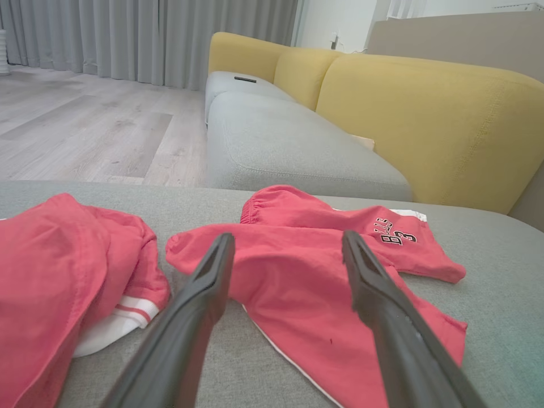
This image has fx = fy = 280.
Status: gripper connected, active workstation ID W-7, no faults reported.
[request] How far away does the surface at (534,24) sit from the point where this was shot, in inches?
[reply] 31.9
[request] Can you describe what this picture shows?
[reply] Two dark gripper fingers reach over red clothes lying on a grey cushioned surface, with a sofa, a pale wood-look floor and grey curtains behind.
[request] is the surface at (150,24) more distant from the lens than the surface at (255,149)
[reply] yes
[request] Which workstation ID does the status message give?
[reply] The workstation ID is W-7.
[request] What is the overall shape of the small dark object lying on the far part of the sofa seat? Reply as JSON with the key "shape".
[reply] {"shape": "rectangular"}
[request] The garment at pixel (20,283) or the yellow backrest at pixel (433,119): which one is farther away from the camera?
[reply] yellow backrest
